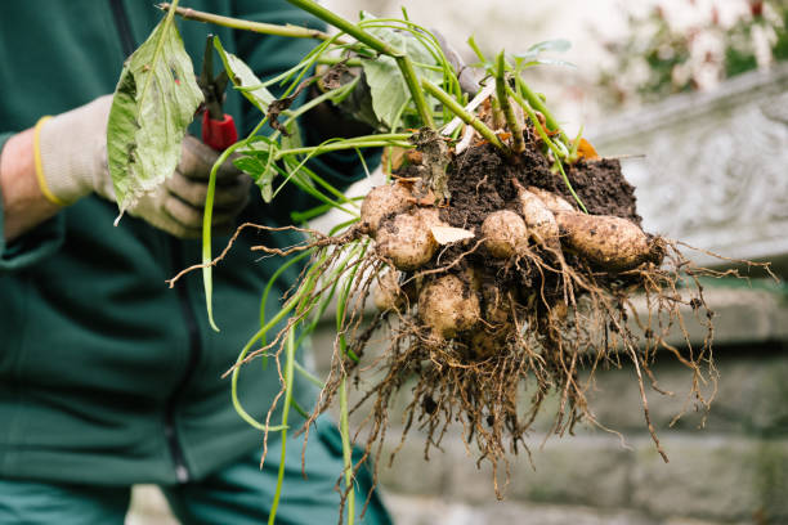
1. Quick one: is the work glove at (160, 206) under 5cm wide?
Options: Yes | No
No
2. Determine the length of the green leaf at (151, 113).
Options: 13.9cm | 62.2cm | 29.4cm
13.9cm
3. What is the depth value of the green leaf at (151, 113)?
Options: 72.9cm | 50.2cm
50.2cm
